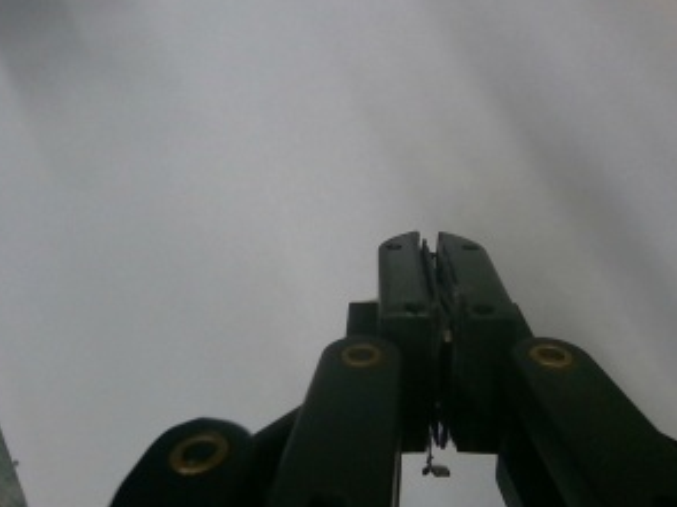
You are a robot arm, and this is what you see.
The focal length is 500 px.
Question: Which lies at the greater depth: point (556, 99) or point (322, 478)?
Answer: point (556, 99)

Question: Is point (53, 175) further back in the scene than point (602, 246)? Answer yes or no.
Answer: yes

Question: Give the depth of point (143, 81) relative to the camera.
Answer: 246 millimeters

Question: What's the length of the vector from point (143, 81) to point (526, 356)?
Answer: 235 millimeters

